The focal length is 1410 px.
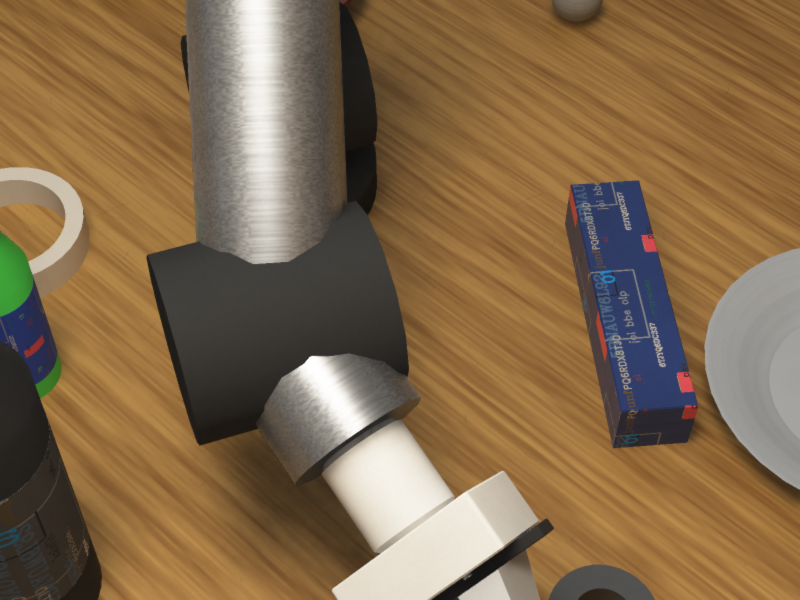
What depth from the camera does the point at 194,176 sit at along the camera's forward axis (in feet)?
2.17

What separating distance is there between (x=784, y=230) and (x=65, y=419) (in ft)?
1.59

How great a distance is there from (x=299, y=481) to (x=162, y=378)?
243 millimetres

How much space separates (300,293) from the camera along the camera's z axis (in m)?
0.63

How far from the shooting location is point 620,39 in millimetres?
1062

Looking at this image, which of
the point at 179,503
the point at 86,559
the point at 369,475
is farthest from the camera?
the point at 179,503

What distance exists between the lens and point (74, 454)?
83.8 cm

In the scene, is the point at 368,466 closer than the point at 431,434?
Yes

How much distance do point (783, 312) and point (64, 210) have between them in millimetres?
473

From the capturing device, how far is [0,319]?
794mm

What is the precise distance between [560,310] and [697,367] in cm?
9.4

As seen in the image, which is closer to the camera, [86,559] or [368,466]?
[368,466]

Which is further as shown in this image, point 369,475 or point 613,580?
point 613,580

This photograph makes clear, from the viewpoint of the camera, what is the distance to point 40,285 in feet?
2.96

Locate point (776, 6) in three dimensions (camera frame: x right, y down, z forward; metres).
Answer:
(0.291, -0.227, 1.085)

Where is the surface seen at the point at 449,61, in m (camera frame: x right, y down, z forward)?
(0.037, -0.178, 1.047)

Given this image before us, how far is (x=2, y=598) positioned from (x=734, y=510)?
0.41 metres

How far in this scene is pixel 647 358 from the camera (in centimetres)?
83.1

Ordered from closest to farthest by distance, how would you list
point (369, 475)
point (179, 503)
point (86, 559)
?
point (369, 475)
point (86, 559)
point (179, 503)

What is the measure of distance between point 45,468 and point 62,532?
0.179 ft

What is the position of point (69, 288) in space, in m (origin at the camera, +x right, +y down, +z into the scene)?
(-0.215, -0.007, 0.915)

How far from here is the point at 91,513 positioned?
81.3 cm

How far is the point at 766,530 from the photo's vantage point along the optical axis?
2.647 ft
